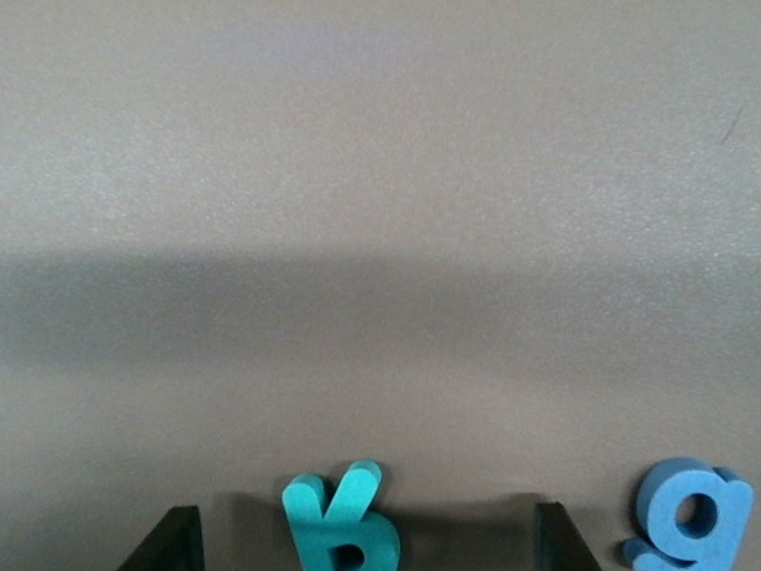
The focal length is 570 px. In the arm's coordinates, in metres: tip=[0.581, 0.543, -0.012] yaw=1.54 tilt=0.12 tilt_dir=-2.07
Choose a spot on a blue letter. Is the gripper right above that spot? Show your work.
Blue letter: pixel (346, 543)
Spot straight below the gripper: (369, 511)
Error right in the picture ≈ -0.003 m
Error up in the picture ≈ -0.001 m
Picture right, in the arm's axes = (cos(yaw), sin(yaw)) = (cos(1.54), sin(1.54)) = (0.031, 1.000)
Picture up, in the arm's axes = (-sin(yaw), cos(yaw)) = (-1.000, 0.031)
Move = error right × picture right + error up × picture up = -0.003 × (0.031, 1.000) + (-0.001) × (-1.000, 0.031) = (0.001, -0.003) m
Goal = tip + move = (0.581, 0.543) + (0.001, -0.003) = (0.582, 0.540) m
Distance to move = √(0.001² + (-0.003)²) = 0.003 m
Lined up (within 0.02 m)? 0.003 < 0.02, so yes
